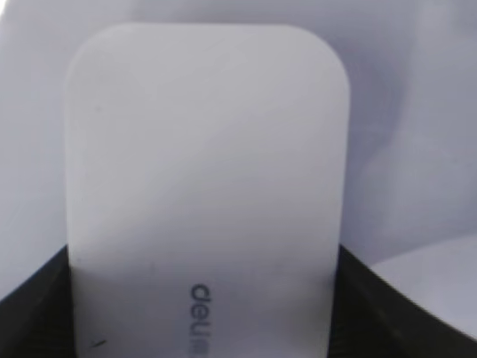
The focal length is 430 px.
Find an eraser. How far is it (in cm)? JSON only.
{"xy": [206, 201], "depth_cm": 9.5}
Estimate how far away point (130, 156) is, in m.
0.093
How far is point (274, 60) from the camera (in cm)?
9.0
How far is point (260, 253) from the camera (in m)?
0.098
